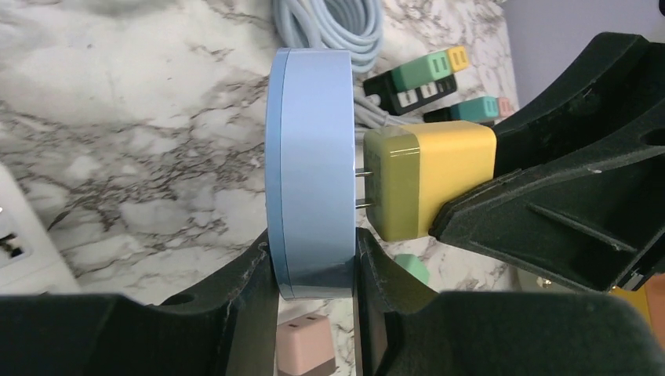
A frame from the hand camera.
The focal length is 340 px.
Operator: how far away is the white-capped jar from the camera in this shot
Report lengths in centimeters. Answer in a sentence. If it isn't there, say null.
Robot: null
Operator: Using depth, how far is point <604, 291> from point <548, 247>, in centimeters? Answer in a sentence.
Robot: They're about 2.9 cm apart.
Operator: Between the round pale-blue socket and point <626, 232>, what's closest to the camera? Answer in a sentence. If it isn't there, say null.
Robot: It's the round pale-blue socket.
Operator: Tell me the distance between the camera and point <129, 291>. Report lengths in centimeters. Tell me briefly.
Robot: Depth: 20.3 cm.
